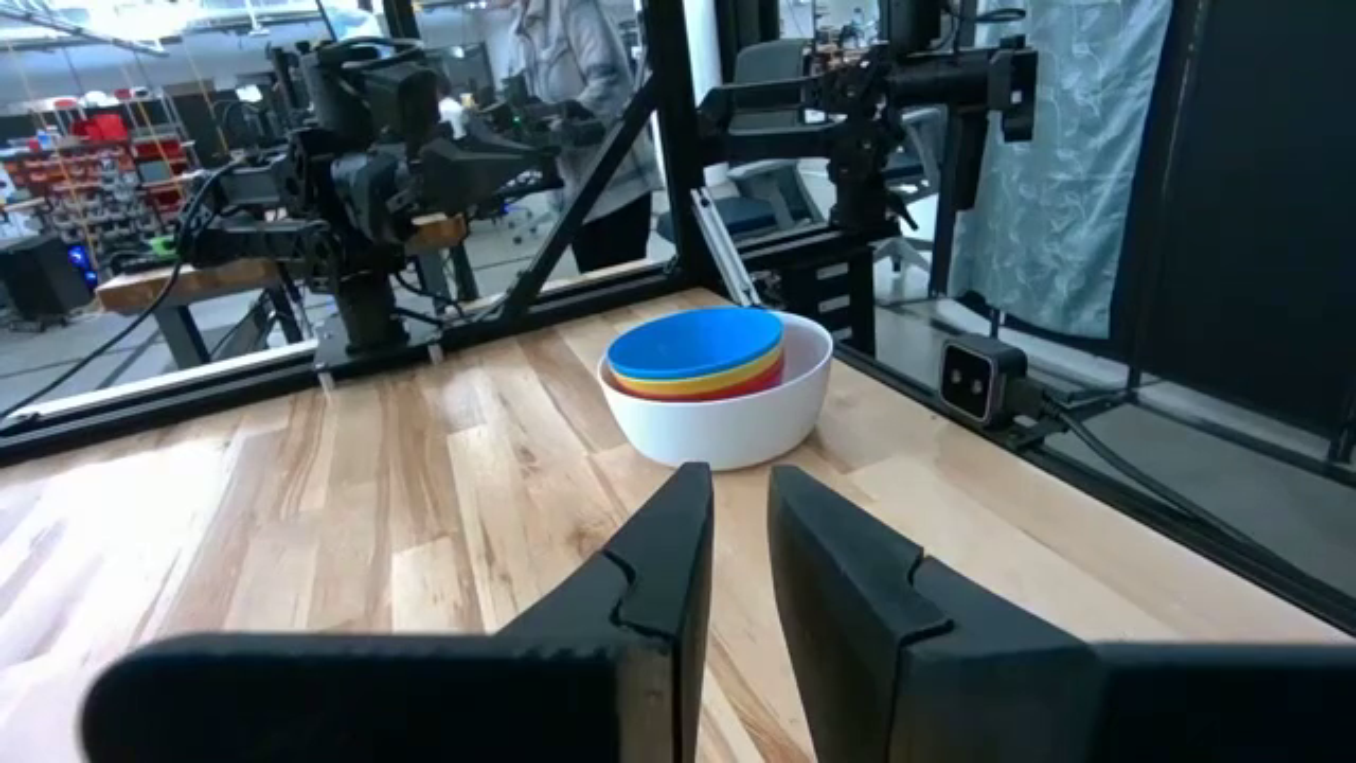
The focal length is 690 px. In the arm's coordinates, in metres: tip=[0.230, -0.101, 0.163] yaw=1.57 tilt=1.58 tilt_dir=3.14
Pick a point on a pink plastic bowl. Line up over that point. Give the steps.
Pink plastic bowl: at (729, 386)
Spot straight below the gripper: below the image
Error right in the image ≈ 0.007 m
Error up in the image ≈ 0.299 m
Image right, in the arm's axes = (cos(yaw), sin(yaw)) = (cos(1.57), sin(1.57)) = (0.001, 1.000)
Image up, in the arm's axes = (-sin(yaw), cos(yaw)) = (-1.000, 0.001)
Move = error right * image right + error up * image up = 0.007 * (0.001, 1.000) + 0.299 * (-1.000, 0.001) = (-0.299, 0.007) m
New position = tip + move = (0.230, -0.101) + (-0.299, 0.007) = (-0.069, -0.094) m
Length of the move = sqrt((-0.299)^2 + 0.007^2) = 0.299 m
Lined up before the move (within 0.02 m)? 0.299 >= 0.02, so no
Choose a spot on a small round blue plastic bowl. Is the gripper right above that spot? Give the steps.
Small round blue plastic bowl: at (689, 346)
Spot straight below the gripper: below the image
Error right in the image ≈ -0.017 m
Error up in the image ≈ 0.404 m
Image right, in the arm's axes = (cos(yaw), sin(yaw)) = (cos(1.57), sin(1.57)) = (0.001, 1.000)
Image up, in the arm's axes = (-sin(yaw), cos(yaw)) = (-1.000, 0.001)
Move = error right * image right + error up * image up = -0.017 * (0.001, 1.000) + 0.404 * (-1.000, 0.001) = (-0.404, -0.017) m
New position = tip + move = (0.230, -0.101) + (-0.404, -0.017) = (-0.174, -0.118) m
Length of the move = sqrt((-0.404)^2 + (-0.017)^2) = 0.404 m
Lined up (within 0.02 m)? 0.404 >= 0.02, so no
